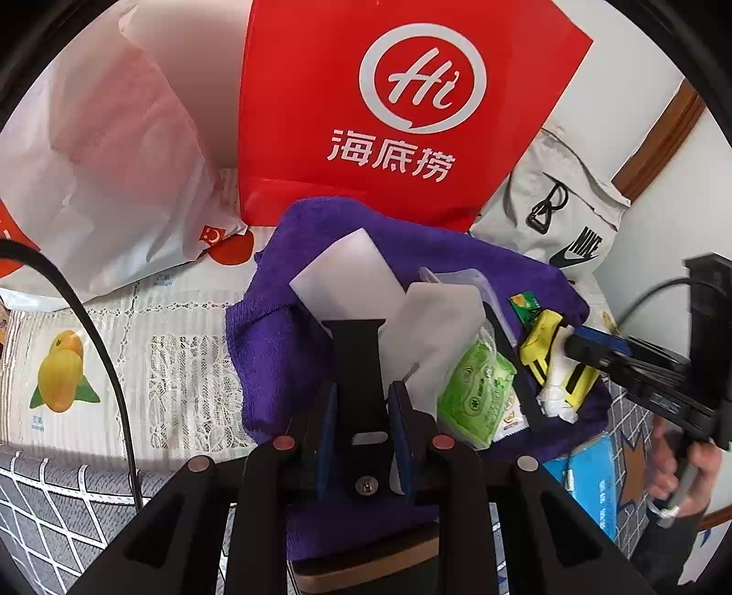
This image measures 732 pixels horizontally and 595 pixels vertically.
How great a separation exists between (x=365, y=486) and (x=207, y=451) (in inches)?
4.02

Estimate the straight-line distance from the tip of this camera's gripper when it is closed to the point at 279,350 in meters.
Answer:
0.051

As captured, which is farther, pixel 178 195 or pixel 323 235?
pixel 323 235

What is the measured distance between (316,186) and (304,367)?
13.9cm

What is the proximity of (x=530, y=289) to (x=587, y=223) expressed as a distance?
0.129m

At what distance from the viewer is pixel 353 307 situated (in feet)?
0.496

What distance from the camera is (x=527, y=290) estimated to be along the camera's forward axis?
294 millimetres

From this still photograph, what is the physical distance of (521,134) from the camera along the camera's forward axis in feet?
0.534

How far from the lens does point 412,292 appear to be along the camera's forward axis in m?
0.150

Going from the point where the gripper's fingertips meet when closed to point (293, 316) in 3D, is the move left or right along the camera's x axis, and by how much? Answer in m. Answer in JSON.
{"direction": "left", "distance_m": 0.039}

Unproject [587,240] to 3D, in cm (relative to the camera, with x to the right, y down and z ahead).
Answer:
(30.5, -10.4, 27.8)

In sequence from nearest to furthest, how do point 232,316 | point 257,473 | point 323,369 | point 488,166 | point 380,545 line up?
point 257,473, point 380,545, point 232,316, point 323,369, point 488,166

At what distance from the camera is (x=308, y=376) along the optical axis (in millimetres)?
153

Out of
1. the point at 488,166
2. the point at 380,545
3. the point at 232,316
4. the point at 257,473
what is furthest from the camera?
the point at 488,166

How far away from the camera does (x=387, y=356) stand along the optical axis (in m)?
0.136

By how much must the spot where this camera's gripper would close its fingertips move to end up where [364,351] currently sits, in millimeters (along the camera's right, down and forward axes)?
(2, -19, 2)

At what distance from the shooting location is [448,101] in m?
0.140

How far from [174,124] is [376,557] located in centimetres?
25.8

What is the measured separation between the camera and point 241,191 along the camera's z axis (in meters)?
0.196

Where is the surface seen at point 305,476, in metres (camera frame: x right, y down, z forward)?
(-0.016, 0.045, 0.069)

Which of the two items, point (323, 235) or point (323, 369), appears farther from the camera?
point (323, 235)

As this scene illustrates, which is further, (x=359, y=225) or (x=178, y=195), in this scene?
(x=359, y=225)

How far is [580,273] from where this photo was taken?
34.6 centimetres

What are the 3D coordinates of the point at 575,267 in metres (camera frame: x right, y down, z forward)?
(0.316, -0.074, 0.323)

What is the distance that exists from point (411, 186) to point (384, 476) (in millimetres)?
206

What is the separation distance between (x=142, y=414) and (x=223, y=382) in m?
0.064

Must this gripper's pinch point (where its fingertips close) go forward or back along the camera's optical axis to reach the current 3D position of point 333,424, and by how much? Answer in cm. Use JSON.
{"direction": "back", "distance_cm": 2.6}
